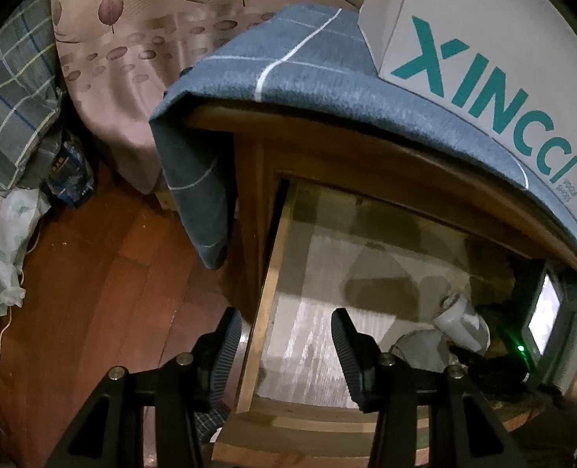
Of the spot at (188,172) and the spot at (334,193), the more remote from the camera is the spot at (334,193).
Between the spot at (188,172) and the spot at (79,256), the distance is 64.6 cm.
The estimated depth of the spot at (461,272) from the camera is 31.0 cm.
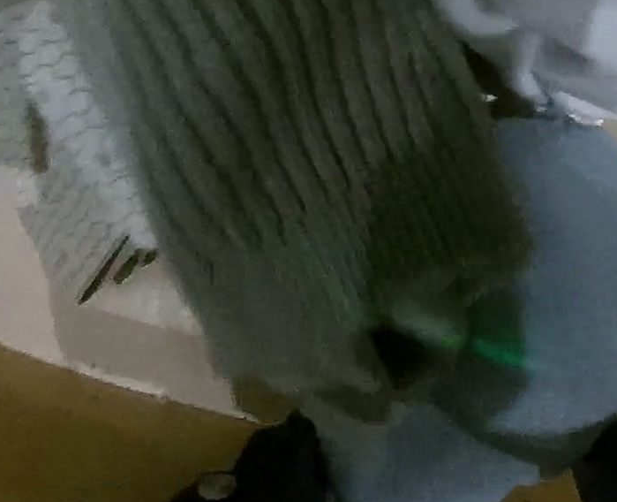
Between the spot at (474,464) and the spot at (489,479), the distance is 0.4 cm.
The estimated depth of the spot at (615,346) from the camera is 7.4 cm.
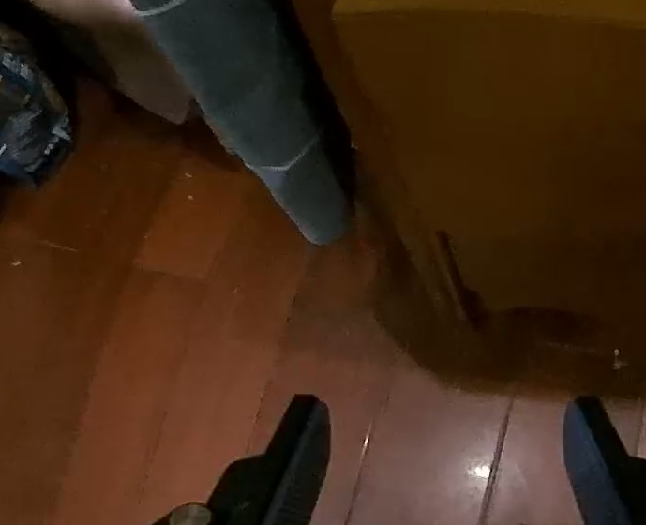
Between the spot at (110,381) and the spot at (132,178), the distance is 26.3 cm.
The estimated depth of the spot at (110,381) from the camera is 61.0 cm.
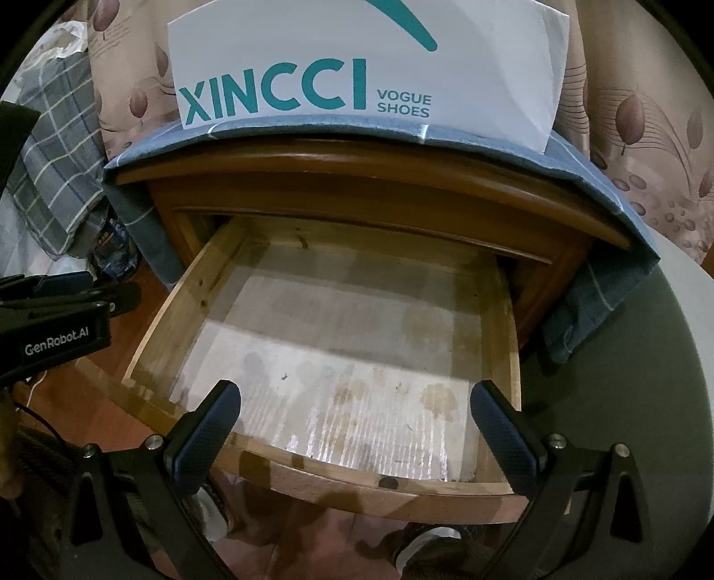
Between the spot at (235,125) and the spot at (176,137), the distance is 6.0 cm.
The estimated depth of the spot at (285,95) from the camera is 14.5 cm.
